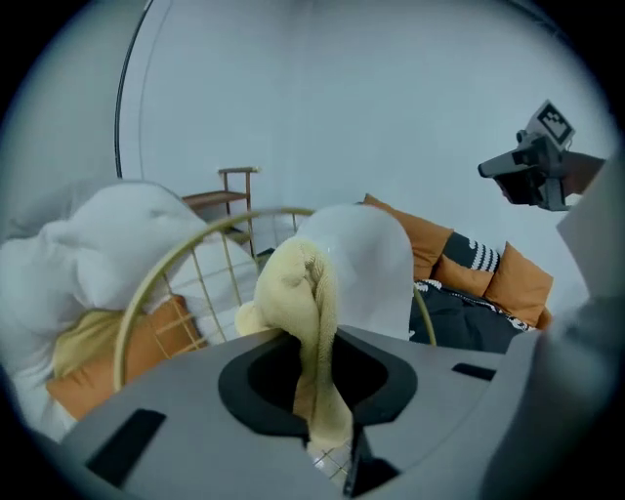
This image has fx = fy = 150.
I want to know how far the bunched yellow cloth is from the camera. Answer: Roughly 8.8 centimetres
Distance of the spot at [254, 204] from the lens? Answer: Roughly 108.1 centimetres
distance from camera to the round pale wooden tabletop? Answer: No round pale wooden tabletop in view, so I can't say.
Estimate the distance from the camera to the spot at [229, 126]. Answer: Roughly 66.2 centimetres
